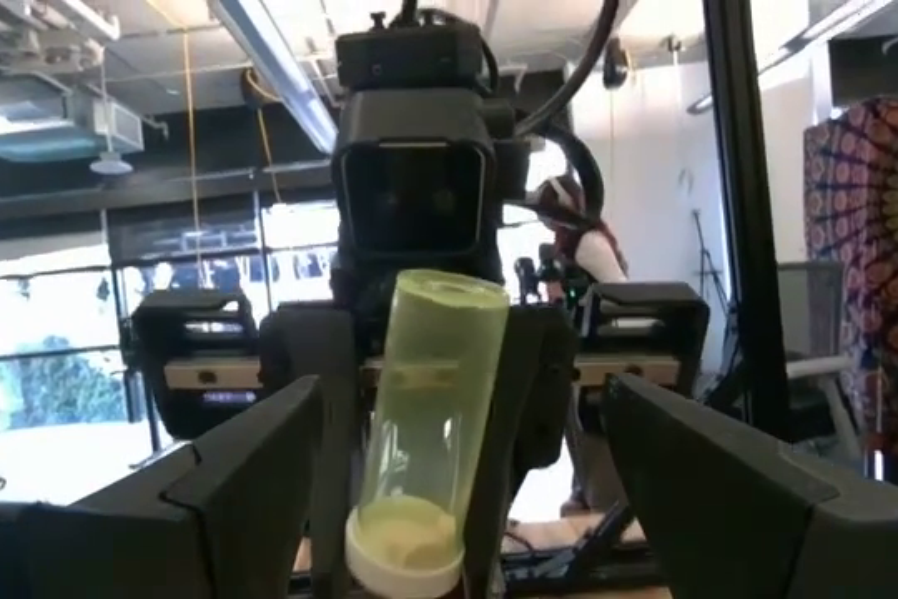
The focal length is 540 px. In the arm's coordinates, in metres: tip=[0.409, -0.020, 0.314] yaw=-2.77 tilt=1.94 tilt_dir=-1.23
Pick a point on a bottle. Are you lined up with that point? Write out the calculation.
Bottle: at (448, 306)
Going straight down, the gripper lands at: (461, 401)
Gap right in the image ≈ -0.002 m
Gap up in the image ≈ -0.010 m, ignoring height (the point only appears above the landing spot because of the viewpoint)
Image right, in the arm's axes = (cos(yaw), sin(yaw)) = (cos(-2.77), sin(-2.77)) = (-0.932, -0.363)
Image up, in the arm's axes = (-sin(yaw), cos(yaw)) = (0.363, -0.932)
Move = gap right × image right + gap up × image up = -0.002 × (-0.932, -0.363) + (-0.010) × (0.363, -0.932) = (-0.002, 0.010) m
New position = tip + move = (0.409, -0.020) + (-0.002, 0.010) = (0.407, -0.010) m
Distance to move = √((-0.002)² + 0.010²) = 0.010 m
Lined up (within 0.02 m)? 0.010 < 0.02, so yes
